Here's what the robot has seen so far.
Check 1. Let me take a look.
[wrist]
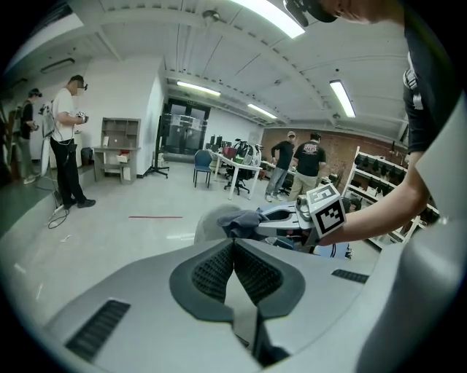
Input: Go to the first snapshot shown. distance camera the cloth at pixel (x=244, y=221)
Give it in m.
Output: 0.23 m
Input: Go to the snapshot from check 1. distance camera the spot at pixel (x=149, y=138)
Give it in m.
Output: 2.42 m
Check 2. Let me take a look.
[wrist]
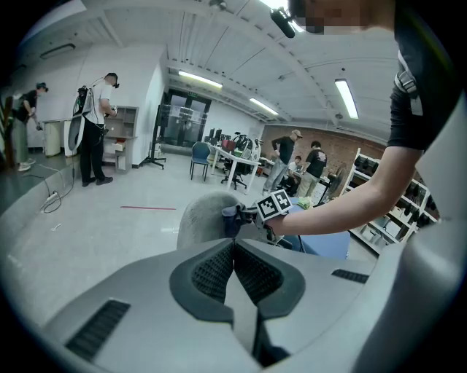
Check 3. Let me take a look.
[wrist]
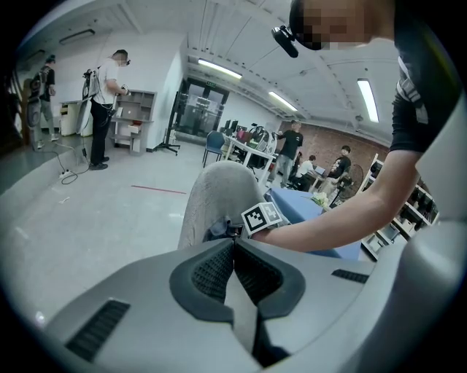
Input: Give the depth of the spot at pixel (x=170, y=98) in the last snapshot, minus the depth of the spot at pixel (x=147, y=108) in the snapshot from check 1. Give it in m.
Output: 0.56 m
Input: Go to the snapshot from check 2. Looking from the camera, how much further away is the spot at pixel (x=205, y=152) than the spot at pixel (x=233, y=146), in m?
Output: 0.54 m
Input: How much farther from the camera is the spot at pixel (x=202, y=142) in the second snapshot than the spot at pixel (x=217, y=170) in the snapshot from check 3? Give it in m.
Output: 2.23 m
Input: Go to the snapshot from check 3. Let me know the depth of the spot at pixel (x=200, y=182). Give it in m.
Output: 0.26 m
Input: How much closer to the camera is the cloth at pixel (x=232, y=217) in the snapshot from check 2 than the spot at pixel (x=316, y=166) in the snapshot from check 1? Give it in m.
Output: 1.25 m
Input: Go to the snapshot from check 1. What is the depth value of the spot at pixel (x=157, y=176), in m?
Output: 2.56 m
